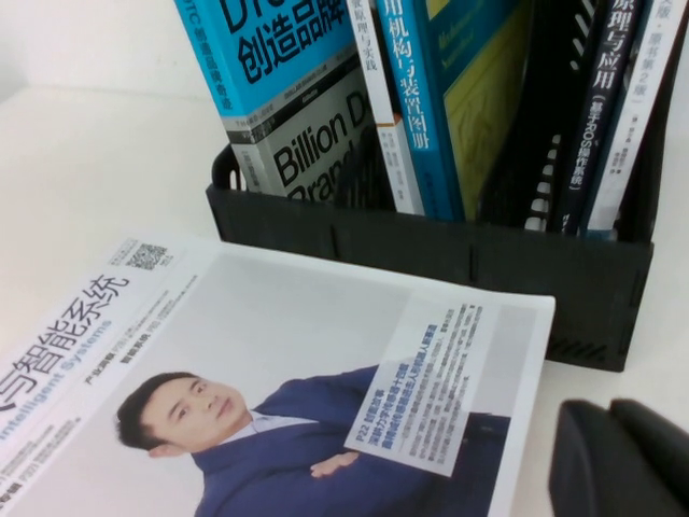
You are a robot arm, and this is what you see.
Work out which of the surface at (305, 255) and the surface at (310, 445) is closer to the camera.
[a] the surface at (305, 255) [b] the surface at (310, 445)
b
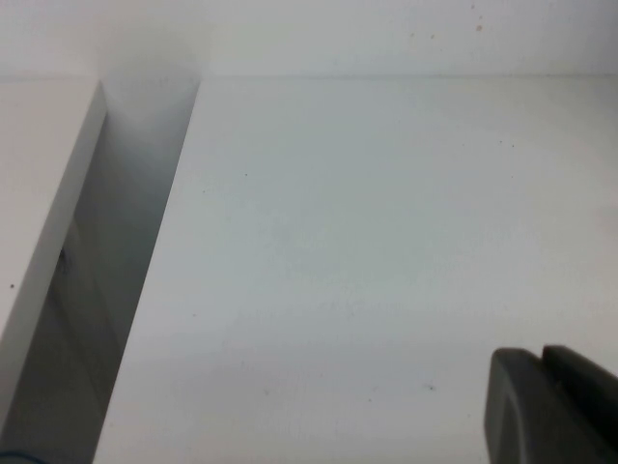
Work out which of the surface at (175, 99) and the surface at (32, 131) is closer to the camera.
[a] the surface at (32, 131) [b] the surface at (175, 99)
a
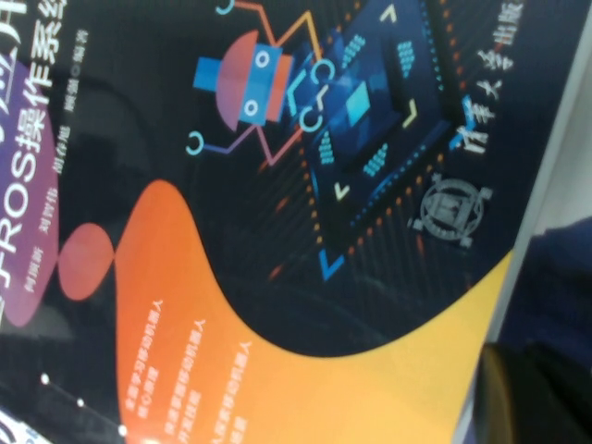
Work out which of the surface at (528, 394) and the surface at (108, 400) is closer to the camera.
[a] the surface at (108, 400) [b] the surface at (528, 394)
b
